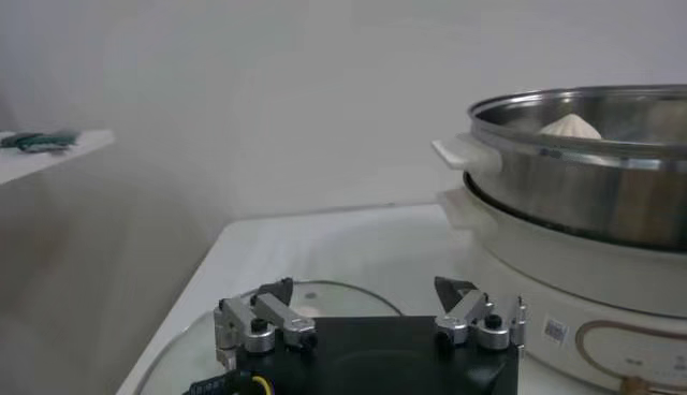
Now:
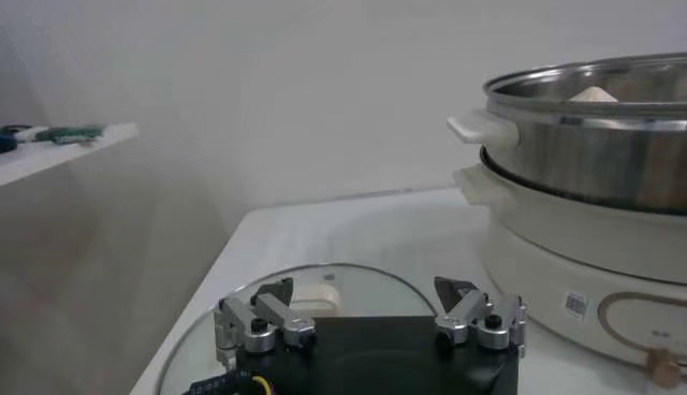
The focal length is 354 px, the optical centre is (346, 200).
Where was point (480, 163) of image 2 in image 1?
[464, 187]
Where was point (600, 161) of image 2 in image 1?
[580, 194]
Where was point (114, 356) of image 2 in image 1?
[82, 371]
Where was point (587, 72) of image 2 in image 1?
[566, 99]
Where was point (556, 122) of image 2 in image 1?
[537, 154]
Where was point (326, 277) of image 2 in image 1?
[308, 295]
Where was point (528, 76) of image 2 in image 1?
[511, 100]
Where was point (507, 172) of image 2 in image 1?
[490, 198]
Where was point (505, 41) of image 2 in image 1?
[488, 62]
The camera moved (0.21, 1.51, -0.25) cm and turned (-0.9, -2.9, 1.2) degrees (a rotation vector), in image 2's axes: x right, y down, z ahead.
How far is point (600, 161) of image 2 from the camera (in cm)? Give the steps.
Same point in image 1: (580, 194)
Lens distortion: small
Corrected for the turn = (580, 194) rotated by (0.9, 2.9, -1.2) degrees = (607, 183)
Parallax in y = 183 - 161 = 22 px
Pixels from centre = 183 - 200 = -17 px
Depth = (focal length * move down - pixels from centre * move ahead) / parallax = (354 * 1.51 - (-17) * (-0.25)) / 22 = (534.54 - 4.25) / 22 = 530.29 / 22 = 24.1 cm
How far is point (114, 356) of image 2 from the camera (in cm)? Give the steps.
Same point in image 1: (82, 371)
Lens distortion: small
Corrected for the turn = (82, 371) rotated by (0.9, 2.9, -1.2) degrees = (114, 363)
Parallax in y = 363 - 356 = 7 px, too small to triangulate
Depth by eye ~ 87.5 cm
